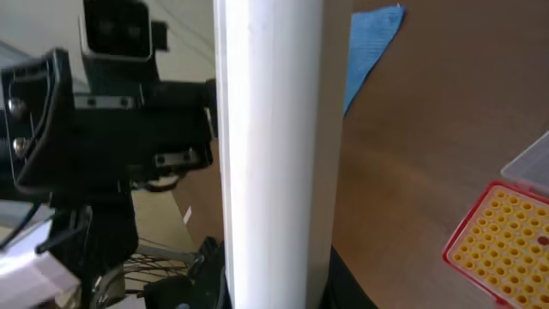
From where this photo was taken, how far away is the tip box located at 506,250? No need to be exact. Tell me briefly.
I'd estimate 21 centimeters.

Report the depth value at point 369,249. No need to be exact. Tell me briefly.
35 centimeters, roughly.

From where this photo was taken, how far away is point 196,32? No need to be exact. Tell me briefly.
Approximately 144 centimeters.

